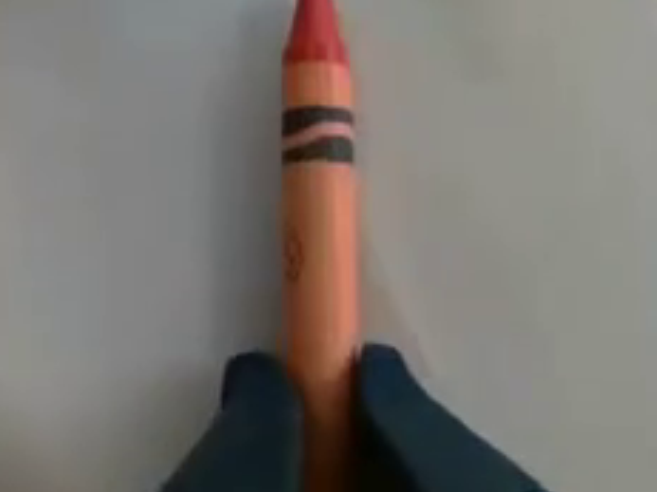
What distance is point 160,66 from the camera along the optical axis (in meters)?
0.09

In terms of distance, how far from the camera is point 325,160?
0.09 meters

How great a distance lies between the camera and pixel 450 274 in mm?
92

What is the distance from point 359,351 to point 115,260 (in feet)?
0.09

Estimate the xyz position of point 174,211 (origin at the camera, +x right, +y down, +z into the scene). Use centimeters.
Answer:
(-1.5, -0.3, 9.1)

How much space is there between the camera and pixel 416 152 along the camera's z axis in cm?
9.3

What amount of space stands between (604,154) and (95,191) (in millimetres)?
51

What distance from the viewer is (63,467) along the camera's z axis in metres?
0.09

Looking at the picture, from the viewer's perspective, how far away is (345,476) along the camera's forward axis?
91mm

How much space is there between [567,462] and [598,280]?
0.060ft

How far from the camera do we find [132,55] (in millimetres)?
91

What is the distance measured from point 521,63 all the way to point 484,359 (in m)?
0.03

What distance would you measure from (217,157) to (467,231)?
0.03 m

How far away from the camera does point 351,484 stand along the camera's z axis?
0.299 ft

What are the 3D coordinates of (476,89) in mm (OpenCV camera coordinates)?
(15, -16, 93)

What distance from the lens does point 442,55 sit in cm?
9.3

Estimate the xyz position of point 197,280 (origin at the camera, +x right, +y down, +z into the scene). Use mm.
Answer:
(-13, 3, 91)
